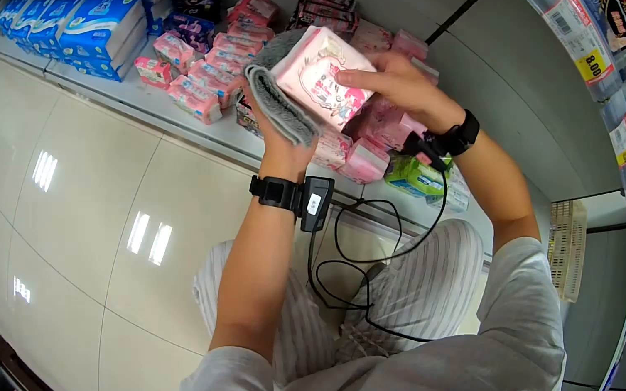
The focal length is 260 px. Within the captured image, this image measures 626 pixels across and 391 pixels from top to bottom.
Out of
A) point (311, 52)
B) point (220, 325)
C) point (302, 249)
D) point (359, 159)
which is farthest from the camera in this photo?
point (302, 249)

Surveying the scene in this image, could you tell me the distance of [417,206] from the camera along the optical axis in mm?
682

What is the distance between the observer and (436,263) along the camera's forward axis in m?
0.425

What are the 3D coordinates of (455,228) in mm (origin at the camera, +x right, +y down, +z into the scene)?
(270, 65, 430)

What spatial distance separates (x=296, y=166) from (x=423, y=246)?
1.001 feet

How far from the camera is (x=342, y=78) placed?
0.855 feet

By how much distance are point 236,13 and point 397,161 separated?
589 mm

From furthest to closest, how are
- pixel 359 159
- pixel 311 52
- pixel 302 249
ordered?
pixel 302 249, pixel 359 159, pixel 311 52

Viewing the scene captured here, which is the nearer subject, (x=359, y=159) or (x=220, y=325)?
(x=220, y=325)

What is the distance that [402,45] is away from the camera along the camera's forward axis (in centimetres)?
50.3

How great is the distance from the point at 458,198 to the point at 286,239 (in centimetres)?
54.0

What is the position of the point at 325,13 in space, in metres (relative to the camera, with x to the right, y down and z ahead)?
(0.028, -0.404, 0.461)

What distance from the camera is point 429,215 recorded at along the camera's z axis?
683 mm

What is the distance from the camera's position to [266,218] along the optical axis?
1.001 ft

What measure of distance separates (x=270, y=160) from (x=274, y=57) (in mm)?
154

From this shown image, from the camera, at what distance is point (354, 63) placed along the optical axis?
0.861ft

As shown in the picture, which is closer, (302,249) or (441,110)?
(441,110)

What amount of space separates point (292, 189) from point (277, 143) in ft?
0.195

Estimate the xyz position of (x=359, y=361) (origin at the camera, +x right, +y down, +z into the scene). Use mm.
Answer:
(70, 251, 323)

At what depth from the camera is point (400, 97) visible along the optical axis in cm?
26.2

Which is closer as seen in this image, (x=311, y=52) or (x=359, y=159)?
(x=311, y=52)

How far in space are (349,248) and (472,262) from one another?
1.486ft

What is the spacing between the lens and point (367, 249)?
32.25 inches
